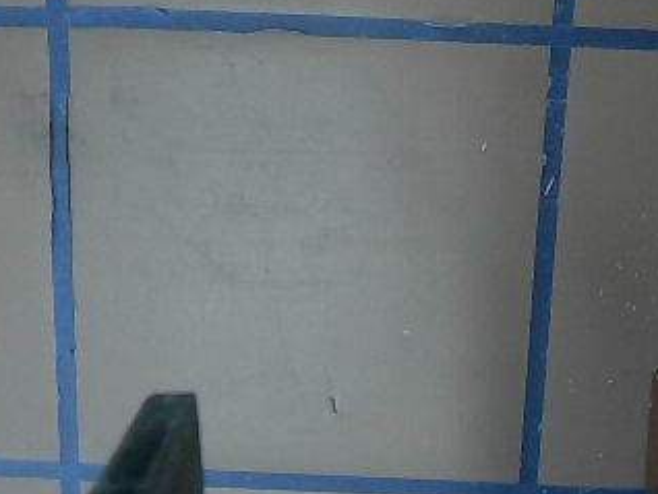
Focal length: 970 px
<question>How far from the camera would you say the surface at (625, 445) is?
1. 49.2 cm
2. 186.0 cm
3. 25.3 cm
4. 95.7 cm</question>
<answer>1.</answer>
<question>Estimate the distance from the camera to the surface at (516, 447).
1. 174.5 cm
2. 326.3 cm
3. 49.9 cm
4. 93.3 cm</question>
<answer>3.</answer>
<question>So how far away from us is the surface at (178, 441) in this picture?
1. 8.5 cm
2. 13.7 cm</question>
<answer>2.</answer>
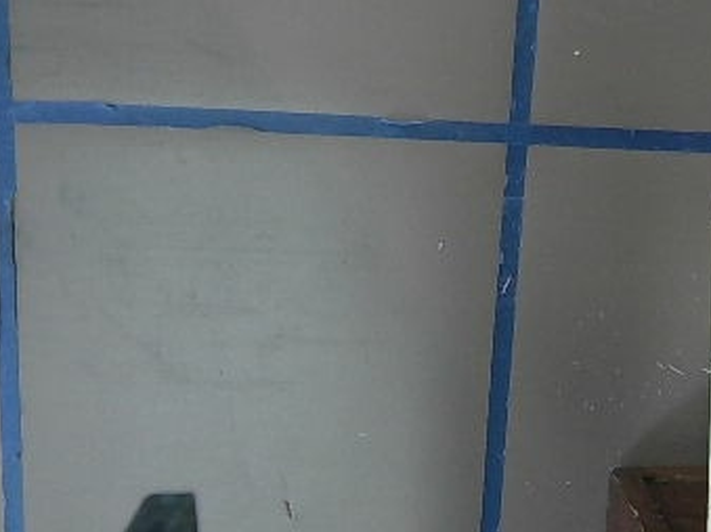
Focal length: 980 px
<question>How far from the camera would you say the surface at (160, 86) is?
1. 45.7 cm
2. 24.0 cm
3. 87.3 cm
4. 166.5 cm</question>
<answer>1.</answer>
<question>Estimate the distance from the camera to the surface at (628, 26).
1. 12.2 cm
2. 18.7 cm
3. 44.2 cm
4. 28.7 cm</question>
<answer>3.</answer>
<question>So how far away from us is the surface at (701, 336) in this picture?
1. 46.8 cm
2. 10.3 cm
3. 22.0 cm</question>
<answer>1.</answer>
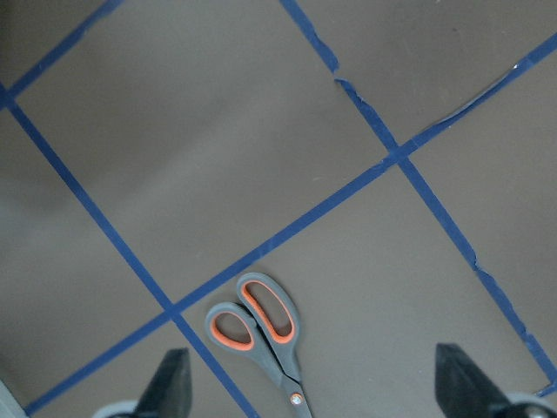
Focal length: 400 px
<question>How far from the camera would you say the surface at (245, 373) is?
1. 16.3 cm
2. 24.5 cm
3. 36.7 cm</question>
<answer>3.</answer>
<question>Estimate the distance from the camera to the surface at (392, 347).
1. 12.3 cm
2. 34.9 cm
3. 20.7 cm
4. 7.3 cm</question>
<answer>2.</answer>
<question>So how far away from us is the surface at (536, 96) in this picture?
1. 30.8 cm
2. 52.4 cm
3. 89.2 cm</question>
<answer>1.</answer>
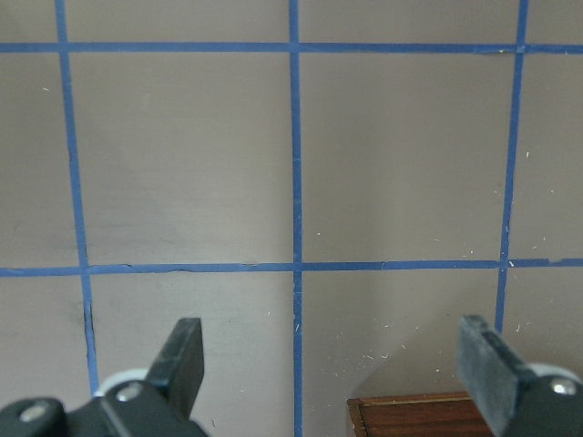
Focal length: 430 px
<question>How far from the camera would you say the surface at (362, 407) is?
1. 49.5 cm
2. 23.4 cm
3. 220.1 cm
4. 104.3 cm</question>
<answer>1.</answer>
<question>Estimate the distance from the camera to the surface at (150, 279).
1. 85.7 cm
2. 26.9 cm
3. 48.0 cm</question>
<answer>3.</answer>
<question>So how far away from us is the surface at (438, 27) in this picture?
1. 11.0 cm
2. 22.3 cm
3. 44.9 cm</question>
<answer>3.</answer>
